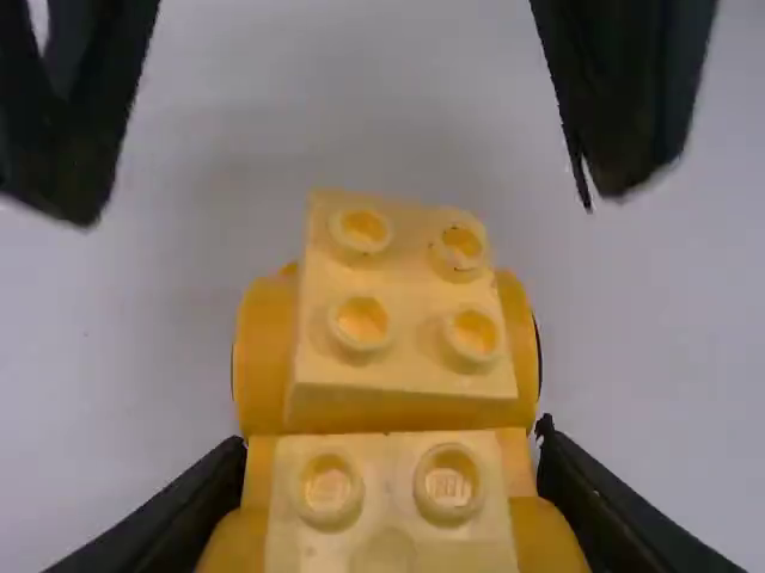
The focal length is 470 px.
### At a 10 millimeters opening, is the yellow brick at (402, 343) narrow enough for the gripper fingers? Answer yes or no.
no

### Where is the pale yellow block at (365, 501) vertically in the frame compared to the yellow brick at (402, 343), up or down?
down

